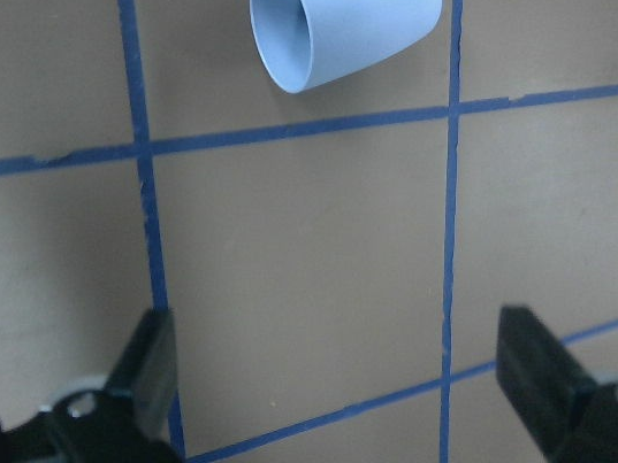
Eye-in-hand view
Would you say the cup seen at (332,14) is less than 12 centimeters from the gripper's fingertips? Write 1 for yes and 0 for no. -> 0
